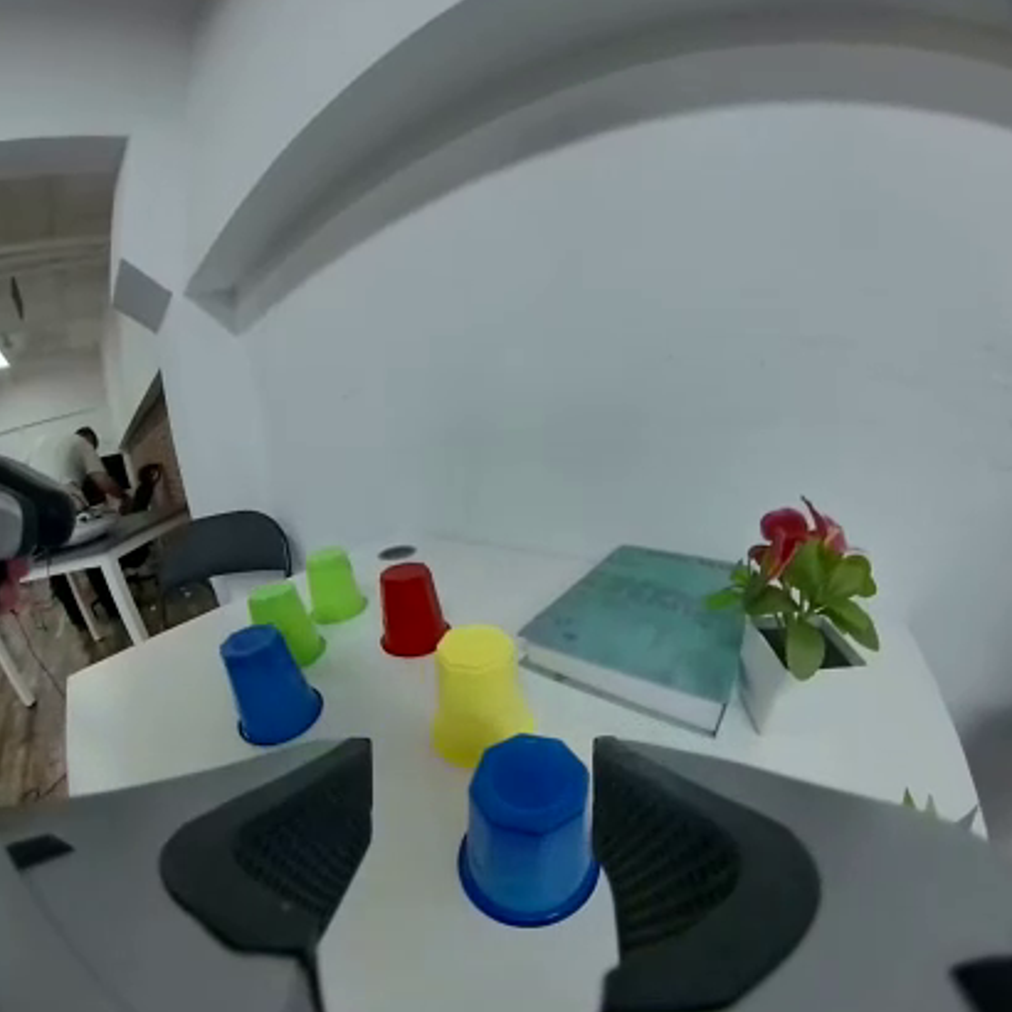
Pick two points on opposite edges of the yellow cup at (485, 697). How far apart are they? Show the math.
Physical span ≈ 5.2 cm
Opposite edges: (440, 697), (522, 697)
Apparent span = 522 - 440 = 82 px
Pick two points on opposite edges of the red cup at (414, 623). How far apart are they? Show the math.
Physical span ≈ 8.7 cm
Opposite edges: (414, 564), (414, 655)
Apparent span = 655 - 564 = 91 px
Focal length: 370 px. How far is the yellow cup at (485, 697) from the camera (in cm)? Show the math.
Depth = focal length × physical span / apparent span = 370 × 5.2 / 82 = 23.5 cm
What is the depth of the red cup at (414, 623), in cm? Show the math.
Depth = focal length × physical span / apparent span = 370 × 8.7 / 91 = 35.4 cm
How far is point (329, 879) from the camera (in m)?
0.06
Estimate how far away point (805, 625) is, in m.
0.17
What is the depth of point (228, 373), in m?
0.97
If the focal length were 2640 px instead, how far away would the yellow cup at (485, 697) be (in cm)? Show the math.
Depth = focal length × physical span / apparent span = 2640 × 5.2 / 82 = 167.4 cm
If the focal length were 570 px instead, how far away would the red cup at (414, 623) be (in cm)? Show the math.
Depth = focal length × physical span / apparent span = 570 × 8.7 / 91 = 54.5 cm
